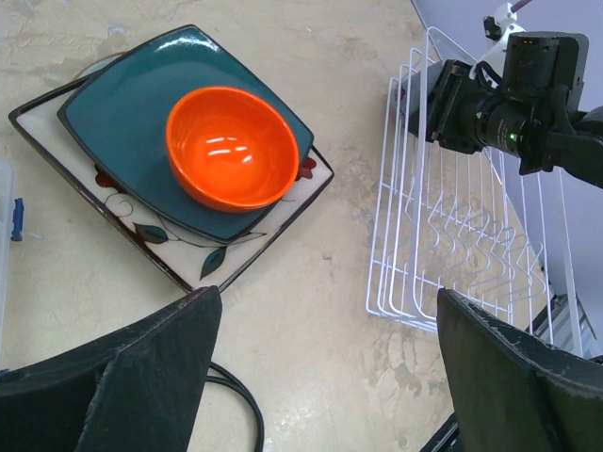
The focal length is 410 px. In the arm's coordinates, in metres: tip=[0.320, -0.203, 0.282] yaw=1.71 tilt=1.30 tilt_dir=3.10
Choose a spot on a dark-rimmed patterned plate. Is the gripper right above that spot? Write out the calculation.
Dark-rimmed patterned plate: pixel (178, 255)
Spot straight below the gripper: (165, 356)
Offset right in the picture ≈ -0.012 m, after correcting for the viewing angle (in raw pixels, the point is right of the landing spot)
Offset up in the picture ≈ 0.078 m
Picture right, in the arm's axes = (cos(yaw), sin(yaw)) = (cos(1.71), sin(1.71)) = (-0.139, 0.990)
Picture up, in the arm's axes = (-sin(yaw), cos(yaw)) = (-0.990, -0.139)
Move = offset right · picture right + offset up · picture up = -0.012 · (-0.139, 0.990) + 0.078 · (-0.990, -0.139) = (-0.076, -0.023) m
Goal = tip + move = (0.320, -0.203) + (-0.076, -0.023) = (0.244, -0.226) m
Distance to move = √((-0.076)² + (-0.023)²) = 0.079 m
Lined up (within 0.02 m)? 0.079 ≥ 0.02, so no
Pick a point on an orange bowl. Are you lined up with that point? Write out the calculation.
Orange bowl: pixel (231, 147)
Spot straight below the gripper: (165, 356)
Offset right in the picture ≈ 0.008 m
Offset up in the picture ≈ 0.174 m
Picture right, in the arm's axes = (cos(yaw), sin(yaw)) = (cos(1.71), sin(1.71)) = (-0.139, 0.990)
Picture up, in the arm's axes = (-sin(yaw), cos(yaw)) = (-0.990, -0.139)
Move = offset right · picture right + offset up · picture up = 0.008 · (-0.139, 0.990) + 0.174 · (-0.990, -0.139) = (-0.173, -0.016) m
Goal = tip + move = (0.320, -0.203) + (-0.173, -0.016) = (0.147, -0.219) m
Distance to move = √((-0.173)² + (-0.016)²) = 0.174 m
Lined up (within 0.02 m)? 0.174 ≥ 0.02, so no
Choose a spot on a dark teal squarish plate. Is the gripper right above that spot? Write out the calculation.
Dark teal squarish plate: pixel (122, 113)
Spot straight below the gripper: (165, 356)
Offset right in the picture ≈ -0.080 m
Offset up in the picture ≈ 0.189 m
Picture right, in the arm's axes = (cos(yaw), sin(yaw)) = (cos(1.71), sin(1.71)) = (-0.139, 0.990)
Picture up, in the arm's axes = (-sin(yaw), cos(yaw)) = (-0.990, -0.139)
Move = offset right · picture right + offset up · picture up = -0.080 · (-0.139, 0.990) + 0.189 · (-0.990, -0.139) = (-0.176, -0.105) m
Goal = tip + move = (0.320, -0.203) + (-0.176, -0.105) = (0.144, -0.308) m
Distance to move = √((-0.176)² + (-0.105)²) = 0.205 m
Lined up (within 0.02 m)? 0.205 ≥ 0.02, so no
